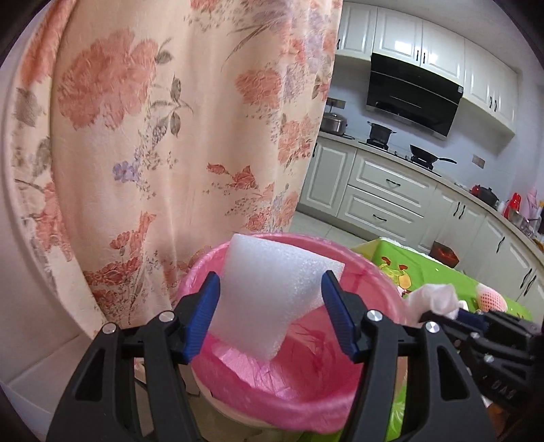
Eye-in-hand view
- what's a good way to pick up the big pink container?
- grip it firmly by the rim and keep it level so nothing inside tips out.
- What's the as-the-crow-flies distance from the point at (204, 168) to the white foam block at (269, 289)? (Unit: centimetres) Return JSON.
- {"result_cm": 24.9}
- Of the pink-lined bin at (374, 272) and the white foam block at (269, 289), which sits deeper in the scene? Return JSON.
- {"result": "pink-lined bin"}
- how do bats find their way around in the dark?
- many bats use echolocation, making high-pitched calls and listening for the echoes.
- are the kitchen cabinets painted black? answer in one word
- no
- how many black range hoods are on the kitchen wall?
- just one
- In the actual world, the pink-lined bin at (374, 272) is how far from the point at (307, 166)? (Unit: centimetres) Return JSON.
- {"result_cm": 44.2}
